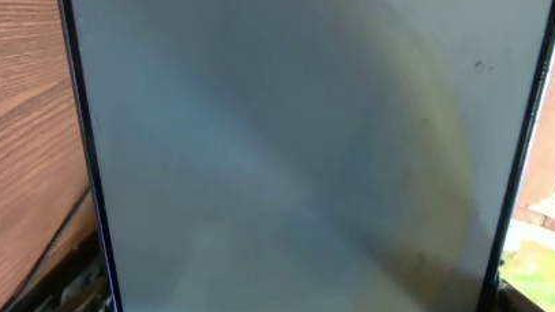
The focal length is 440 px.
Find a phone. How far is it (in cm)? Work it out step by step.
Pixel: (311, 37)
Endpoints: (85, 145), (525, 145)
Apparent size = 525 - 85 = 440 px
Physical size ≈ 7.6 cm
Depth = focal length * physical size / apparent size = 440 * 7.6 / 440 = 7.6 cm
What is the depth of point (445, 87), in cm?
7.2
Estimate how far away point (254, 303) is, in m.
0.091
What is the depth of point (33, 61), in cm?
32.2
